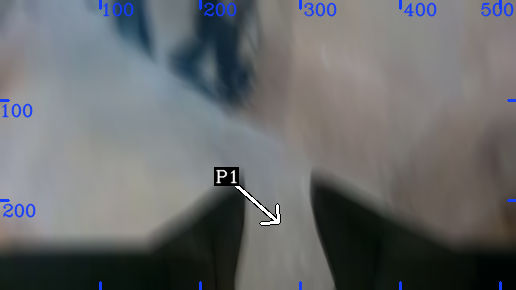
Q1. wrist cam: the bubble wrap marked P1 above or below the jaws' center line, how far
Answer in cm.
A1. Down by 4.4 cm.

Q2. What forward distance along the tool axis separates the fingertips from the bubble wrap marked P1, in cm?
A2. Roughly 3.7 cm.

